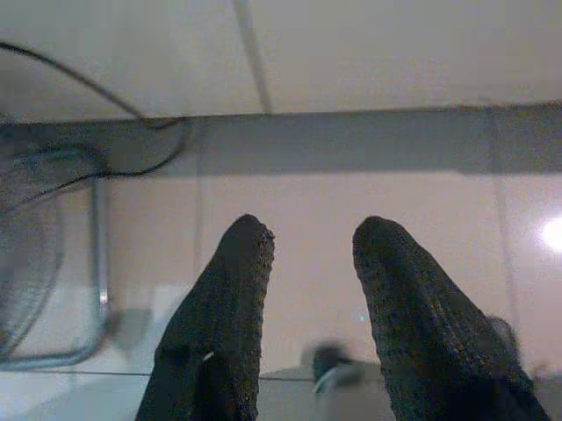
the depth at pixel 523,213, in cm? ~64.9cm
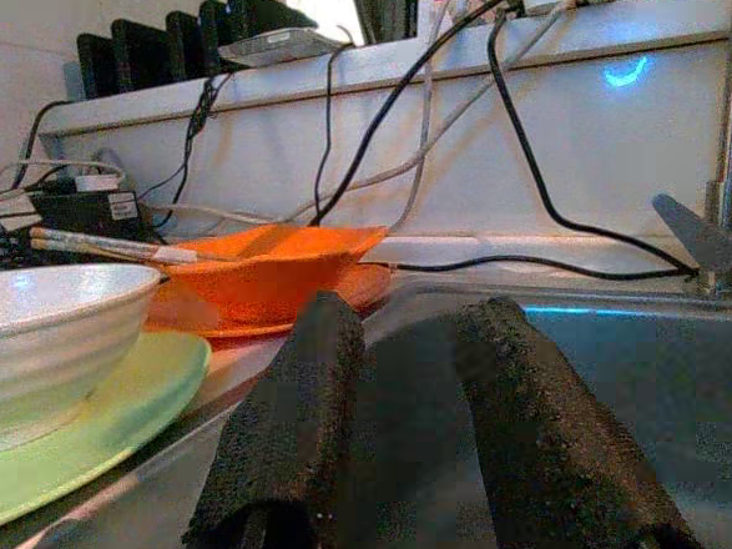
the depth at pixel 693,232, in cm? ~36.0cm
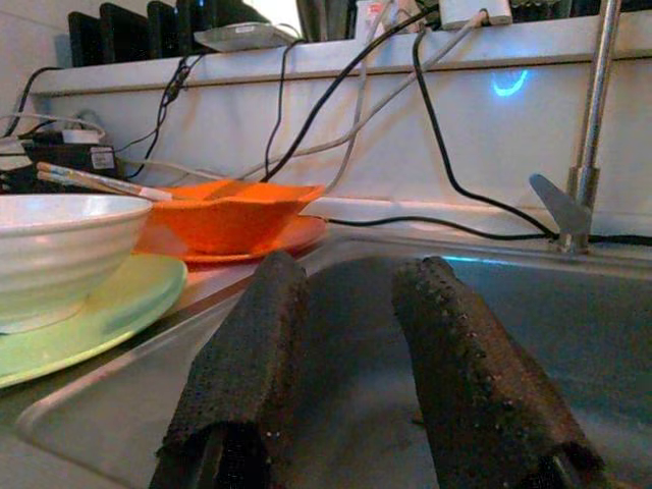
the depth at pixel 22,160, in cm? ~61.9cm
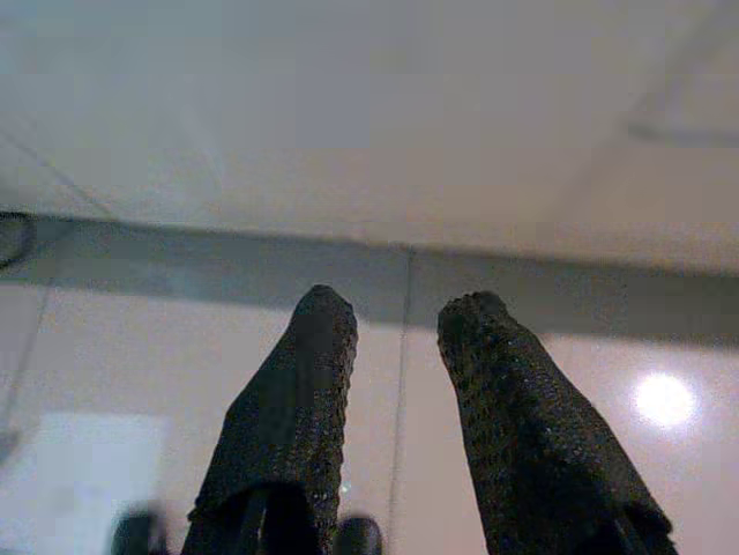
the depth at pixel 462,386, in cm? ~9.1cm
